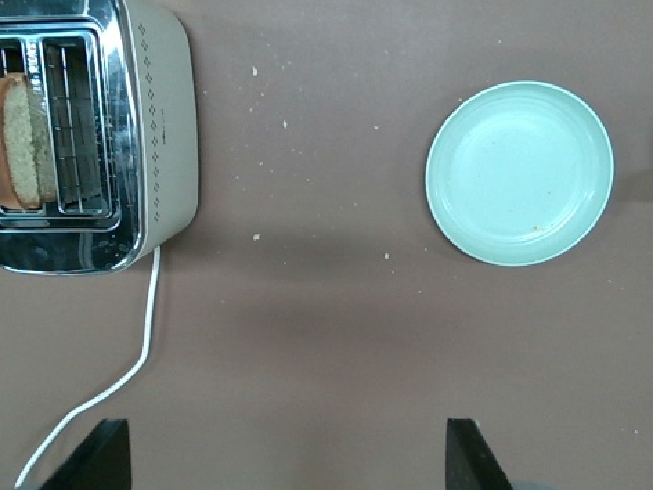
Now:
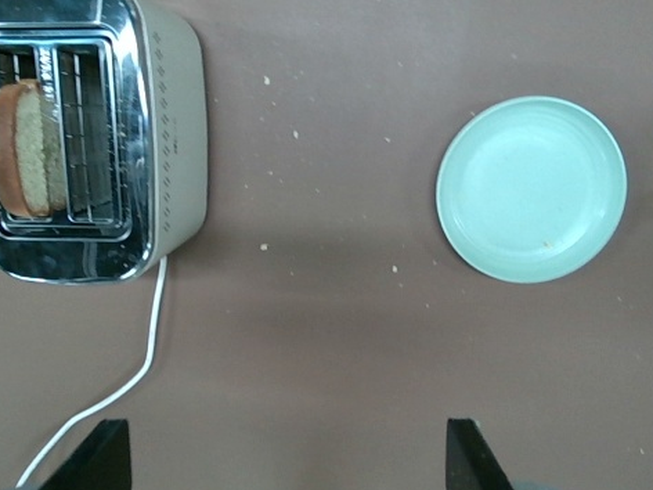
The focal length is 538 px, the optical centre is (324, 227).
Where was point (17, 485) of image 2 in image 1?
[16, 484]
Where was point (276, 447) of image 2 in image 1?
[273, 436]
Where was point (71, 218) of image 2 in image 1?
[62, 209]
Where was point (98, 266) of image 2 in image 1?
[92, 257]
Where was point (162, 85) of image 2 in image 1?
[148, 76]
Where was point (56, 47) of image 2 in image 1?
[42, 40]
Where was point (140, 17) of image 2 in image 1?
[124, 8]
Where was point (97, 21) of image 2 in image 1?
[82, 13]
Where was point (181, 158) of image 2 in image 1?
[171, 149]
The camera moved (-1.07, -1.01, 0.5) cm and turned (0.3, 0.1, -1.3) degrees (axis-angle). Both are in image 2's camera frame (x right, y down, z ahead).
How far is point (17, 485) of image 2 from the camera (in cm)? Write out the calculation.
Match in image 1: (16, 484)
Lens distortion: small
Corrected for the turn = (16, 484) rotated by (-0.3, -0.1, 1.3) degrees = (8, 481)
Parallax in x = 8 - 17 = -9 px, too small to triangulate
Depth ~ 70.4 cm
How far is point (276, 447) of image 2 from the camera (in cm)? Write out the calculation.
Match in image 1: (273, 436)
Lens distortion: small
Corrected for the turn = (273, 436) rotated by (-0.3, -0.1, 1.3) degrees = (267, 438)
Parallax in x = 267 - 276 = -9 px, too small to triangulate
Depth ~ 67.2 cm
